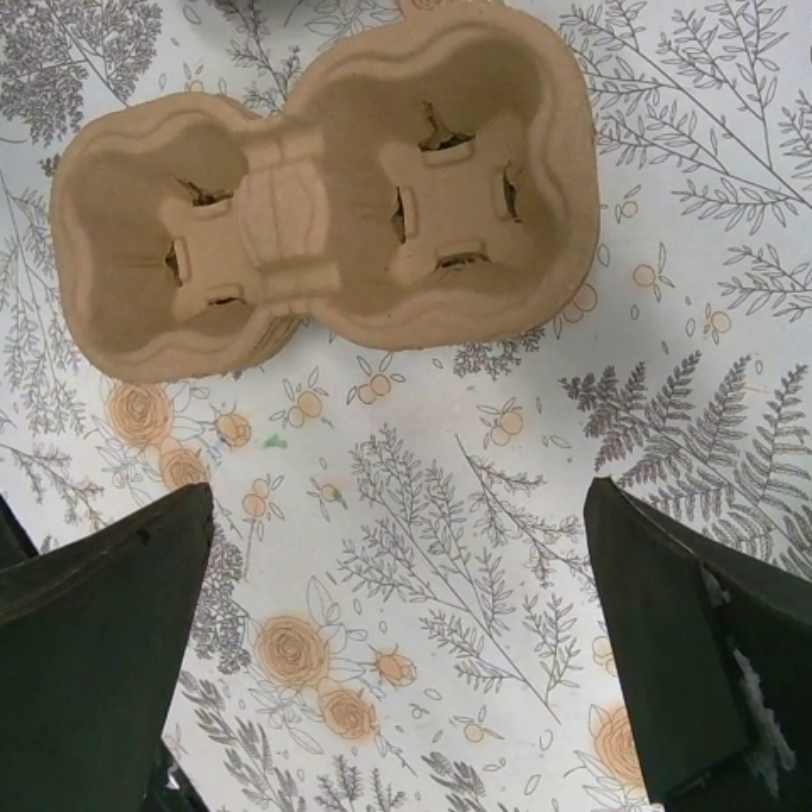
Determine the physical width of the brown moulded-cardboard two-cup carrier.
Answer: 3.6 in.
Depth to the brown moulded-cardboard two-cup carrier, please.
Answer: 10.2 in.
